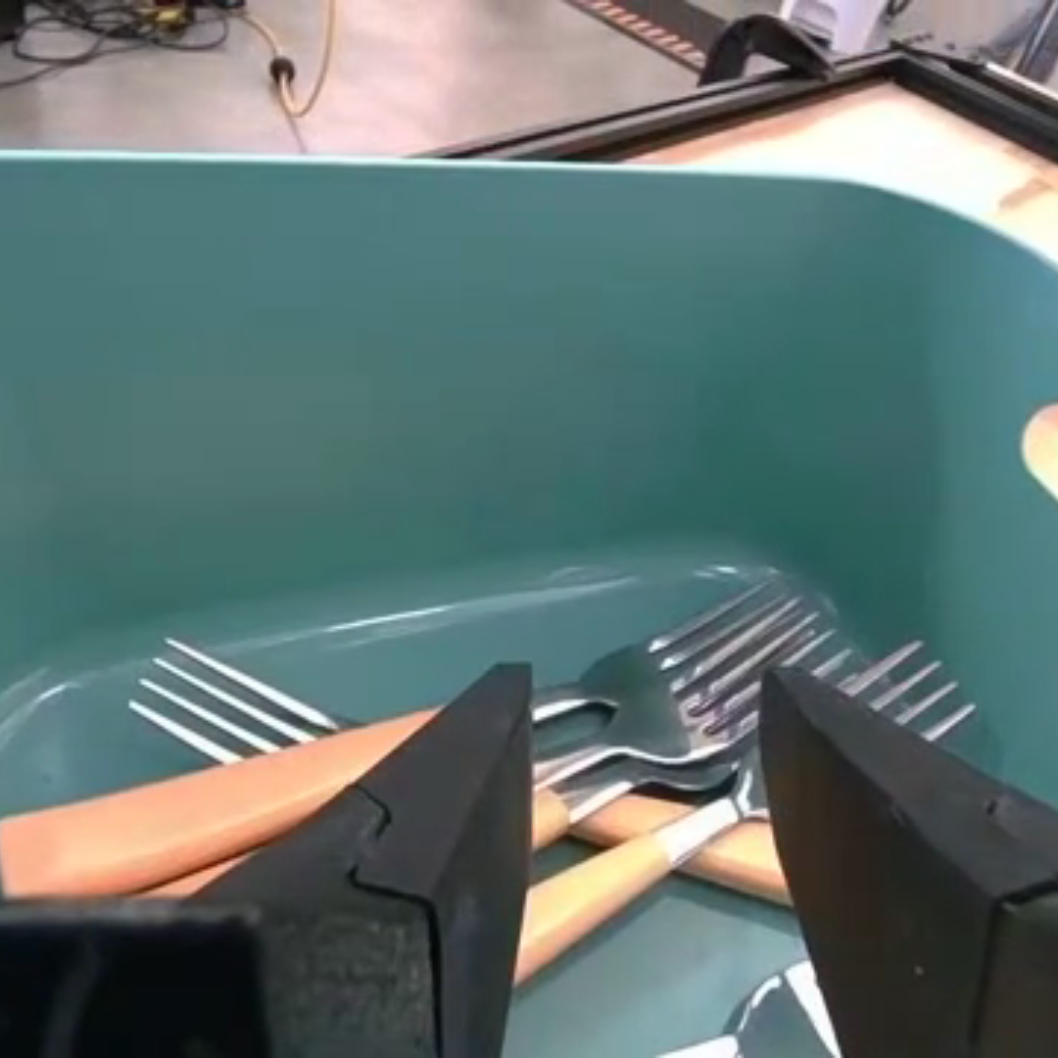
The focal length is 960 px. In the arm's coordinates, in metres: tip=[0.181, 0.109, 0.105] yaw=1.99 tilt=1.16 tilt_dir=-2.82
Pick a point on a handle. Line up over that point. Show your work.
Handle: at (101, 847)
Spot straight below the gripper: (486, 1055)
Error right in the image ≈ -0.083 m
Error up in the image ≈ 0.030 m
Image right, in the arm's axes = (cos(yaw), sin(yaw)) = (cos(1.99), sin(1.99)) = (-0.407, 0.913)
Image up, in the arm's axes = (-sin(yaw), cos(yaw)) = (-0.913, -0.407)
Move = error right × image right + error up × image up = -0.083 × (-0.407, 0.913) + 0.030 × (-0.913, -0.407) = (0.006, -0.088) m
New position = tip + move = (0.181, 0.109) + (0.006, -0.088) = (0.187, 0.021) m
Distance to move = √(0.006² + (-0.088)²) = 0.088 m
Lined up to begin with (within 0.02 m)? 0.088 ≥ 0.02, so no
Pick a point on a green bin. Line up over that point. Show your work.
Green bin: at (409, 483)
Spot straight below the gripper: (486, 1055)
Error right in the image ≈ -0.034 m
Error up in the image ≈ 0.141 m
Image right, in the arm's axes = (cos(yaw), sin(yaw)) = (cos(1.99), sin(1.99)) = (-0.407, 0.913)
Image up, in the arm's axes = (-sin(yaw), cos(yaw)) = (-0.913, -0.407)
Move = error right × image right + error up × image up = -0.034 × (-0.407, 0.913) + 0.141 × (-0.913, -0.407) = (-0.115, -0.088) m
New position = tip + move = (0.181, 0.109) + (-0.115, -0.088) = (0.066, 0.021) m
Distance to move = √((-0.115)² + (-0.088)²) = 0.145 m
Lined up to begin with (within 0.02 m)? 0.145 ≥ 0.02, so no
